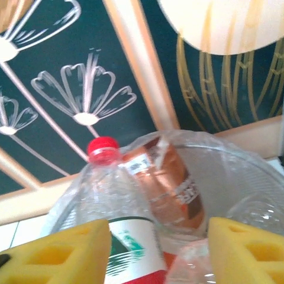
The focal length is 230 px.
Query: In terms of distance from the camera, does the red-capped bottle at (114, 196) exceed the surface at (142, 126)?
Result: no
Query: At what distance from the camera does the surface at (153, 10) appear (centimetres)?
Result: 31.5cm
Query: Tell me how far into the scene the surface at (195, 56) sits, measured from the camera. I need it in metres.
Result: 0.364m
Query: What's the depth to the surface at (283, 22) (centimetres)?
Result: 33.3cm
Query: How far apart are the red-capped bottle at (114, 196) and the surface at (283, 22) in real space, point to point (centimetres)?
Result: 34.8cm
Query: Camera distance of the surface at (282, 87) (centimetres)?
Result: 41.3cm
